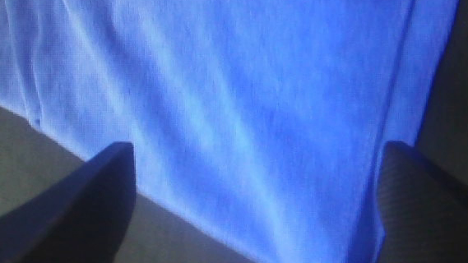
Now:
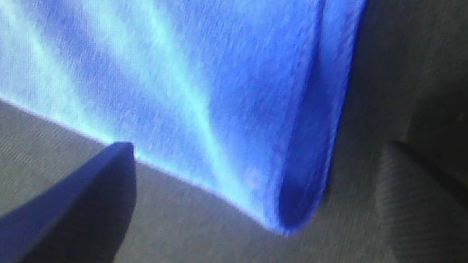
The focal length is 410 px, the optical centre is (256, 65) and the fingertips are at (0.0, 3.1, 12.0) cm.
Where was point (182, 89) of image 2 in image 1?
[255, 188]
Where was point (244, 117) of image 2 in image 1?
[311, 220]
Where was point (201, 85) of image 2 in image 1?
[274, 189]
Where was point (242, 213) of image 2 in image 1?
out of view
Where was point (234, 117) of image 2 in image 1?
[302, 219]
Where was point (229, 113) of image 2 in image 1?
[296, 216]
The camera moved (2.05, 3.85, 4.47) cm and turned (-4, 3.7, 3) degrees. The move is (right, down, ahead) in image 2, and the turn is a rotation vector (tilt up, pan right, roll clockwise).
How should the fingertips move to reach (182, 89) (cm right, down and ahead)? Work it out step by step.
In image 1: (255, 188)
Lens distortion: small
With the camera's turn undone = (255, 188) rotated by (4, -3.7, -3) degrees = (234, 158)
Parallax in y = 158 - 89 = 69 px
Pixels from centre = 158 - 65 = 93 px
Depth = (focal length * move down - pixels from centre * move ahead) / parallax = (410 * 3.85 - 93 * 4.47) / 69 = (1578.5 - 415.71) / 69 = 1162.79 / 69 = 16.9 cm
Right of the camera = (x - centre x) * depth / focal length = (182 - 256) * 16.9 / 410 = -3.1 cm
Down from the camera = (y - centre y) * depth / focal length = (89 - 65) * 16.9 / 410 = 1.0 cm
Offset = (right, down, depth) - fingertips = (-3.1, 1.0, 16.9) - (0.0, 3.1, 12.0) = (-3.1, -2.1, 4.9) cm
Between the fingers? no
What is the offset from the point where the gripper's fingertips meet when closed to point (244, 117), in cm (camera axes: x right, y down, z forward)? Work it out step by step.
In image 1: (311, 220)
Lens distortion: small
With the camera's turn undone = (311, 220) rotated by (4, -3.7, -3) degrees = (290, 185)
Parallax in y = 185 - 117 = 68 px
Pixels from centre = 185 - 65 = 120 px
Depth = (focal length * move down - pixels from centre * move ahead) / parallax = (410 * 3.85 - 120 * 4.47) / 68 = (1578.5 - 536.4) / 68 = 1042.1 / 68 = 15.3 cm
Right of the camera = (x - centre x) * depth / focal length = (244 - 256) * 15.3 / 410 = -0.4 cm
Down from the camera = (y - centre y) * depth / focal length = (117 - 65) * 15.3 / 410 = 1.9 cm
Offset = (right, down, depth) - fingertips = (-0.4, 1.9, 15.3) - (0.0, 3.1, 12.0) = (-0.4, -1.2, 3.3) cm
Between the fingers? no
